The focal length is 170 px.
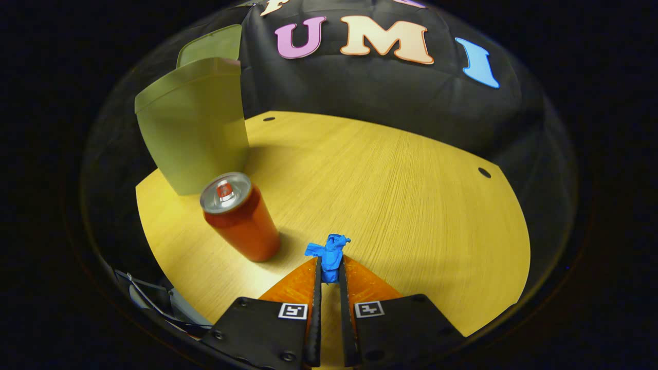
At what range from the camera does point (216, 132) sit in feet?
0.741

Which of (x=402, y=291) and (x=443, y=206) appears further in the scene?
(x=443, y=206)

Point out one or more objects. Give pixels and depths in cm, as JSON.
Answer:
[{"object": "red pop can", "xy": [239, 218], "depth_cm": 13.6}, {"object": "wooden table", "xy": [390, 185], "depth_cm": 32.9}, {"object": "blue crumpled paper", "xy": [329, 254], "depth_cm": 14.1}, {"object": "bin", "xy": [193, 126], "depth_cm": 17.8}]

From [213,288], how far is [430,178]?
492 mm

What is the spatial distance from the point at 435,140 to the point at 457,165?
19.0 cm

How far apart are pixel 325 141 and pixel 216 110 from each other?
0.328m

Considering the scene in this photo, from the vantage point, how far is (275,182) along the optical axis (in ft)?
1.086

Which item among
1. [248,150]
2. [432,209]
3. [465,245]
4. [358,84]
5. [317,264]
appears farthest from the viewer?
[358,84]

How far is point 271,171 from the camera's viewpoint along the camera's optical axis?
36.0 cm

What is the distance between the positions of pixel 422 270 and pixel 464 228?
148mm

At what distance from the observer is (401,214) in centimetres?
27.1

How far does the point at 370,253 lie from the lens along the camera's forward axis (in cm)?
22.0

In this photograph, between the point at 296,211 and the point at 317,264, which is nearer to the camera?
the point at 317,264

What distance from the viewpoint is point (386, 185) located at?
0.327m

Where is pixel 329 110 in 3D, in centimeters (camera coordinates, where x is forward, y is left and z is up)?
(65.1, -1.5, 45.4)

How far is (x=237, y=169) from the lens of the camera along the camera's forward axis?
1.107ft

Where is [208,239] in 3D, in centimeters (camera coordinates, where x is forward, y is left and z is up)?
(22.2, 19.2, -7.1)

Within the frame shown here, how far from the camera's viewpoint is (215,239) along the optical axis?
8.81 inches
